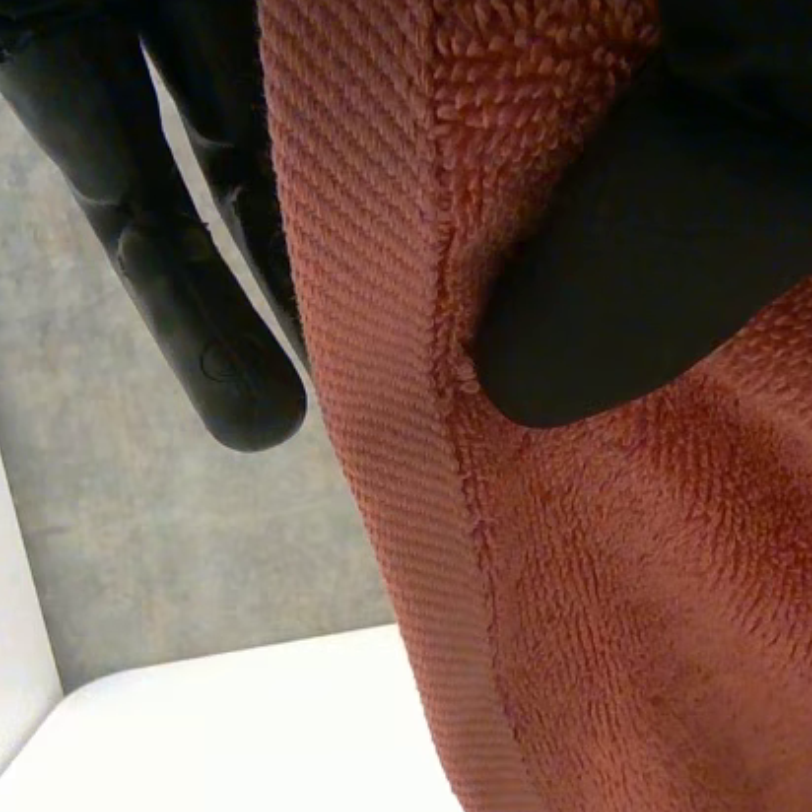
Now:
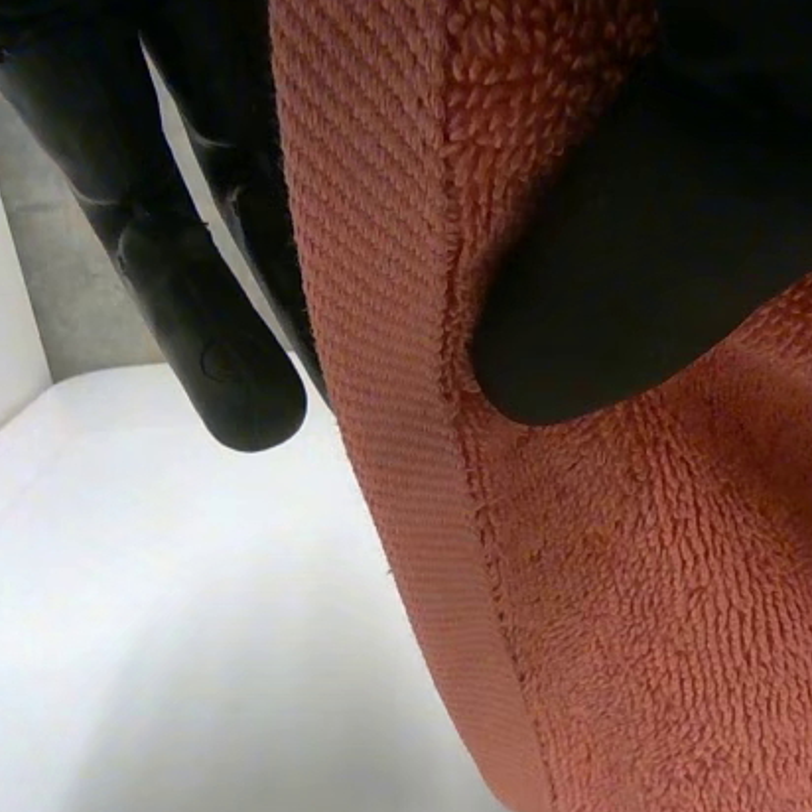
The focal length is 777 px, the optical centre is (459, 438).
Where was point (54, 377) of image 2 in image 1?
[65, 688]
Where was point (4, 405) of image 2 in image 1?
[16, 733]
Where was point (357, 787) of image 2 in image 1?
out of view
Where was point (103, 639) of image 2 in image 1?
out of view
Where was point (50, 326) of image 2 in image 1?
[62, 636]
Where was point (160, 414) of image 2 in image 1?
[167, 735]
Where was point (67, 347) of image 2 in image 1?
[78, 655]
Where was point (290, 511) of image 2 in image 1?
out of view
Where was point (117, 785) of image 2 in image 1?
out of view
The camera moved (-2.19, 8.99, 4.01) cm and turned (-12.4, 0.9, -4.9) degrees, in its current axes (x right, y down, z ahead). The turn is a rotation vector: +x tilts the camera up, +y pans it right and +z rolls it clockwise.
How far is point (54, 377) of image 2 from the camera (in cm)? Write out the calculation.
In image 1: (65, 688)
Lens distortion: small
Corrected for the turn = (65, 688) rotated by (12.4, -0.9, 4.9) degrees = (53, 480)
Disparity in y = 480 - 377 = 103 px
Pixels from centre = 480 - 438 = 42 px
Depth = (focal length × move down - pixels from centre × move ahead) / disparity = (777 × 8.99 - 42 × 4.01) / 103 = (6985.23 - 168.42) / 103 = 6816.81 / 103 = 66.2 cm
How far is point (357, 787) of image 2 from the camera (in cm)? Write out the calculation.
In image 1: out of view, so can't triangulate
Depth ≈ 23.7 cm
